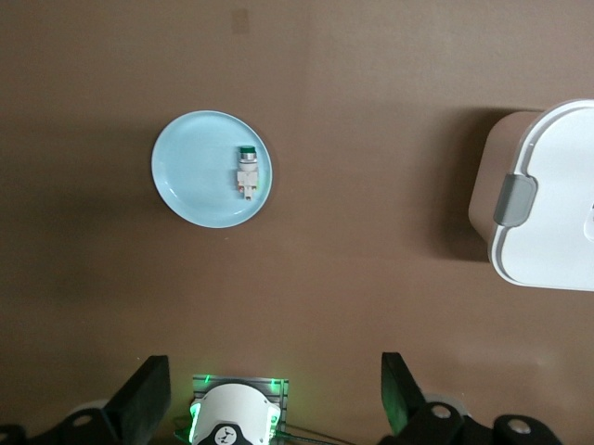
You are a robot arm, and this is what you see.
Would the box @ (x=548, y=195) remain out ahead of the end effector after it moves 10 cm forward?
yes
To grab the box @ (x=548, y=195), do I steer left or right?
right
